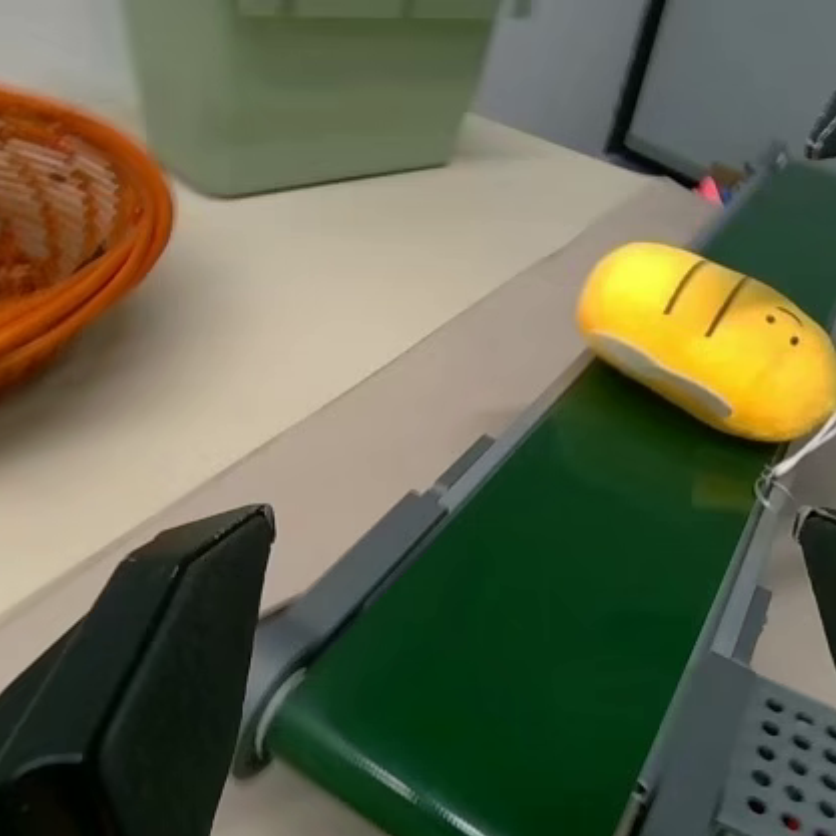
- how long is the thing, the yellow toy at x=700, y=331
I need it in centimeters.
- 9.5 centimeters
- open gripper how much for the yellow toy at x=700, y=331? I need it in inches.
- 2.0 inches
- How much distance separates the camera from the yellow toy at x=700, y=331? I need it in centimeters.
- 26.4 centimeters
